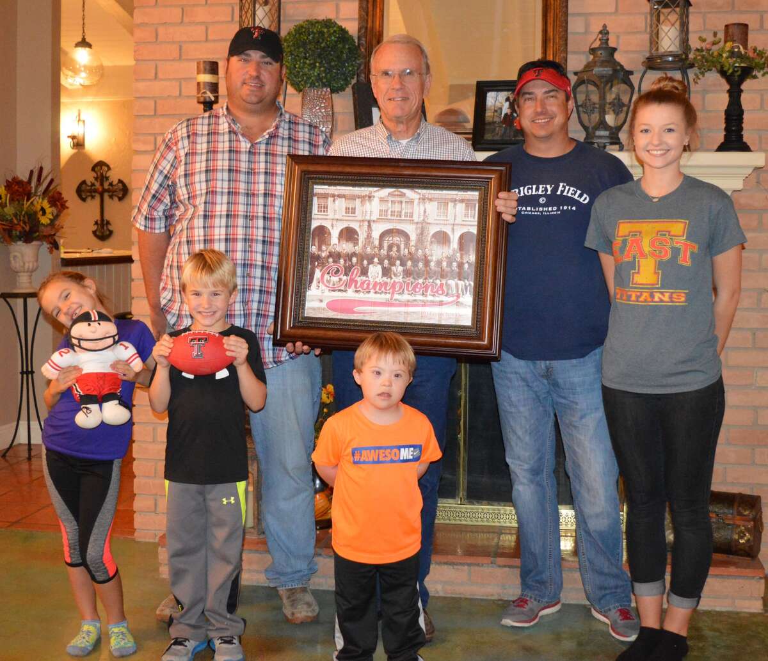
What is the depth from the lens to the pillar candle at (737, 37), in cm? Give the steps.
Edges: (743, 22), (744, 49)
Physical size across the view ≈ 9.9 cm
Size in the image = √((744 − 743)² + (49 − 22)²) = 27 px
Focal length ≈ 840 px
Distance from the camera = focal length × physical size / size in the image = 840 × 9.9 / 27 = 308.0 cm
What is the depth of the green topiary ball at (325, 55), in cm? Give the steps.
Edges: (284, 55), (359, 55)
Physical size across the view ≈ 29.3 cm
Size in the image = 359 − 284 = 75 px
Distance from the camera = focal length × physical size / size in the image = 840 × 29.3 / 75 = 328.2 cm
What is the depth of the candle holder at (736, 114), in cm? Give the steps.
Edges: (739, 66), (738, 151)
Physical size across the view ≈ 32.4 cm
Size in the image = √((739 − 738)² + (151 − 66)²) = 85 px
Distance from the camera = focal length × physical size / size in the image = 840 × 32.4 / 85 = 320.2 cm
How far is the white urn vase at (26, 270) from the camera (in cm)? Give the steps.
Edges: (24, 243), (24, 292)
Physical size across the view ≈ 32.3 cm
Size in the image = 292 − 243 = 49 px
Distance from the camera = focal length × physical size / size in the image = 840 × 32.3 / 49 = 553.7 cm
